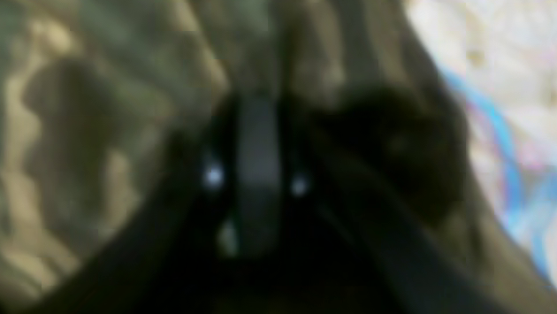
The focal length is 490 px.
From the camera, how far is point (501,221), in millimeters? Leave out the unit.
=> 171
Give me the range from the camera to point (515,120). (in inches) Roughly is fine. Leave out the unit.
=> 7
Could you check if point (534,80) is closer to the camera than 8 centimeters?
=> Nope
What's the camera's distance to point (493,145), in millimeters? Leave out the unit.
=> 171
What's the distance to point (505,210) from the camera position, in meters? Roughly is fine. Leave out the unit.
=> 0.17
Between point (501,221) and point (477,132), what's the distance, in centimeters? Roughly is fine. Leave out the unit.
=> 3
